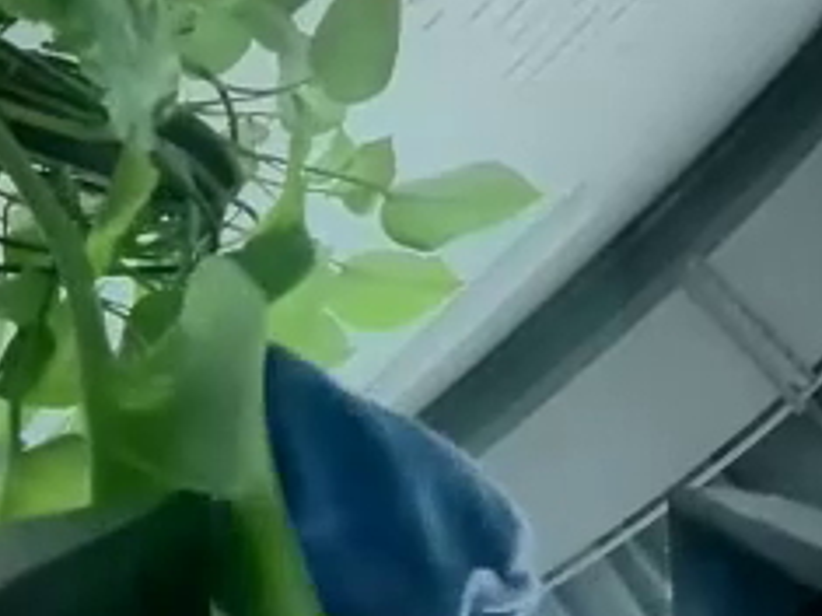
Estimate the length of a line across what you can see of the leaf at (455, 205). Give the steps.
True span ≈ 15.6 cm
Endpoints: (383, 227), (531, 183)
Span in pixels = √((531 − 383)² + (227 − 183)²) = 154 px
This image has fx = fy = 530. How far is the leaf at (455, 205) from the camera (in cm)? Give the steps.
Distance from the camera = focal length × true span ÷ span in pixels = 530 × 15.6 ÷ 154 = 53.7 cm
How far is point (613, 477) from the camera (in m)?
1.807
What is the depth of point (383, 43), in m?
0.462
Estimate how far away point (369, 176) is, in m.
0.552
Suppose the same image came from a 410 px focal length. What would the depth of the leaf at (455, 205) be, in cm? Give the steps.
Distance from the camera = focal length × true span ÷ span in pixels = 410 × 15.6 ÷ 154 = 41.5 cm
